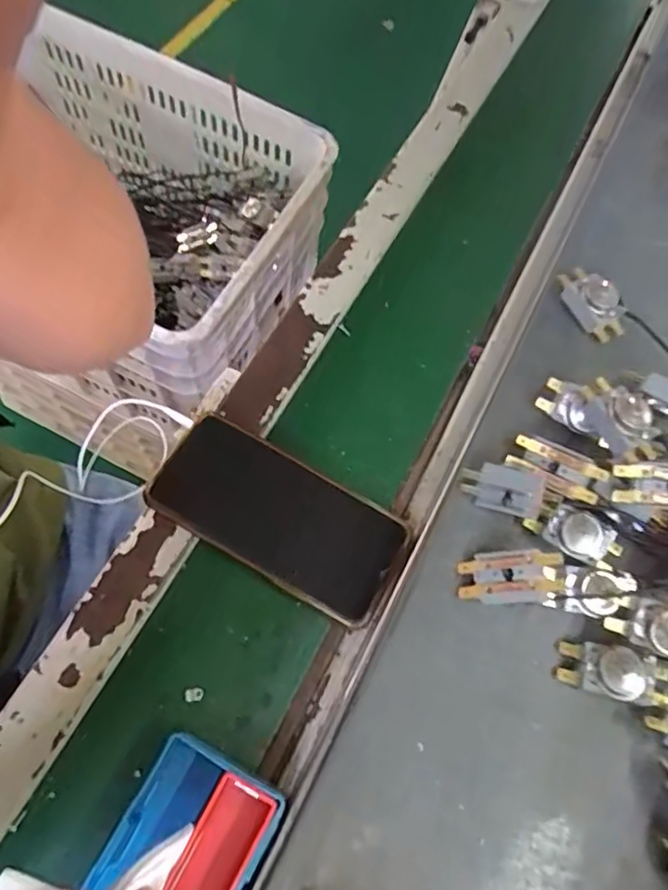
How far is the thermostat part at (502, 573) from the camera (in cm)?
34.4
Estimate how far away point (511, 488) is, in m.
0.356
